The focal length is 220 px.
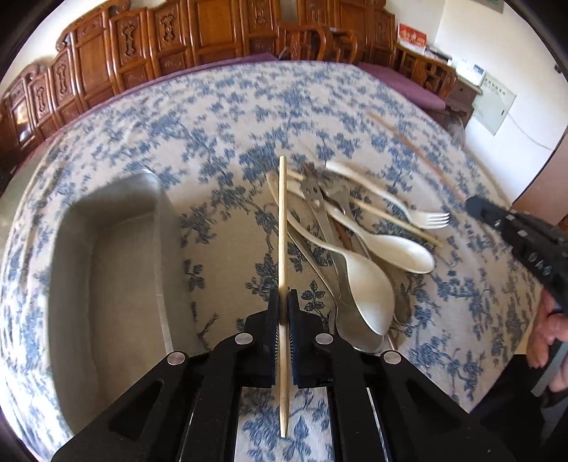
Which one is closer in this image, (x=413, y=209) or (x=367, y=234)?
(x=367, y=234)

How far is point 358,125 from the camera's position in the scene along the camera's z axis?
0.970 feet

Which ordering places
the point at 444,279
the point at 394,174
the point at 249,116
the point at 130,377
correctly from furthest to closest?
1. the point at 249,116
2. the point at 394,174
3. the point at 444,279
4. the point at 130,377

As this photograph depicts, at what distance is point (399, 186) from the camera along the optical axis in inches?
9.15

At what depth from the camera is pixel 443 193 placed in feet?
0.770

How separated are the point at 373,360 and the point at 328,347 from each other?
0.020 m

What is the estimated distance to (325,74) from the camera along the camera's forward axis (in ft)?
1.424

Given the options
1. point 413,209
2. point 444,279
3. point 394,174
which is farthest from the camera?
point 394,174

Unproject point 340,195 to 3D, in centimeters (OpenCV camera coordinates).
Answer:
(5.3, -4.3, 19.7)

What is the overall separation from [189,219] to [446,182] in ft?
1.120

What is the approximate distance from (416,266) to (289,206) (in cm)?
12.6

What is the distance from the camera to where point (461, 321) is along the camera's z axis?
152 millimetres

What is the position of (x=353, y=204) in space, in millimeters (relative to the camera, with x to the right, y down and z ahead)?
(71, -37, 211)

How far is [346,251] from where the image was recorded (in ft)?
0.513

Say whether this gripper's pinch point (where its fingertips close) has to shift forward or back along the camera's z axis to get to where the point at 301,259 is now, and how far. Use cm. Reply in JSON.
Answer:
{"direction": "forward", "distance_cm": 4.9}

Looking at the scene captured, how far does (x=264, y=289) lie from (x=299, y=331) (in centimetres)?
8.3

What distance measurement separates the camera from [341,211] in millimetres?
198

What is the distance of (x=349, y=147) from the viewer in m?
0.262

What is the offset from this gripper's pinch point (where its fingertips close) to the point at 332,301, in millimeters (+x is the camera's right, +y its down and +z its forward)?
(38, 12, 33)

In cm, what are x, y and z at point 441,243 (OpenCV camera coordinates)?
(17.1, 0.2, 19.2)

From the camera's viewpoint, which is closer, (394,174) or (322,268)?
(322,268)

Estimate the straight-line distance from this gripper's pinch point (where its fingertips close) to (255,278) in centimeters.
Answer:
4.6

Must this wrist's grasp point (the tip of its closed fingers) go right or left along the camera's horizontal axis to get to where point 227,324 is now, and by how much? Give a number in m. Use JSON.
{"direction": "left", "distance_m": 0.042}

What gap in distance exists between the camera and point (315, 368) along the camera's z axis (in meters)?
0.069

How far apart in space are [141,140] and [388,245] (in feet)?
1.208

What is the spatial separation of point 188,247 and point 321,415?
0.174 m
